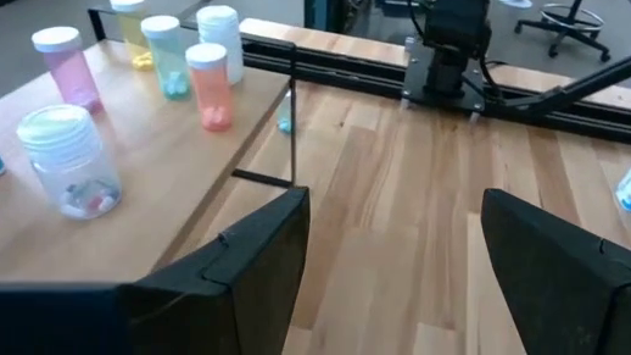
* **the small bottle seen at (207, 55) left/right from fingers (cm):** 11.9 to the left
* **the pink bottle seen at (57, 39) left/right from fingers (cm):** 22.2 to the left
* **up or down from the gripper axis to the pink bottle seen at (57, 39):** up
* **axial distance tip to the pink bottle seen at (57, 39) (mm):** 175
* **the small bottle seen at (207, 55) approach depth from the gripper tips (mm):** 172
